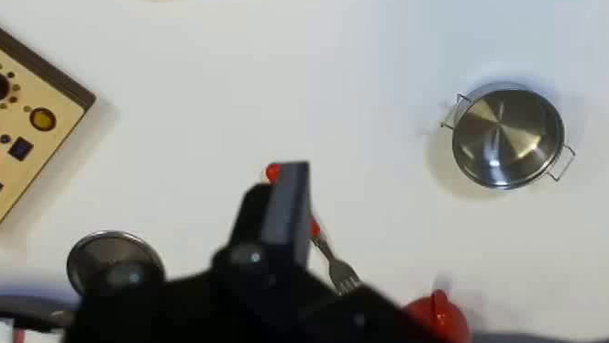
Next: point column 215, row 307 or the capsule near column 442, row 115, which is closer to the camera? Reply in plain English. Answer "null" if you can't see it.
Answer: null
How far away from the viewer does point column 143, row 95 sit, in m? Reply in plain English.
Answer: Point column 143, row 95 sits 0.634 meters from the camera.
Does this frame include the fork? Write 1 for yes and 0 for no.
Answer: 1
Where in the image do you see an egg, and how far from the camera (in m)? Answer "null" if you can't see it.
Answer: null
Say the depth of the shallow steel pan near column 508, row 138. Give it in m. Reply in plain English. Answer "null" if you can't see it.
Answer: The z-distance from the camera to the shallow steel pan near column 508, row 138 is 0.599 meters.
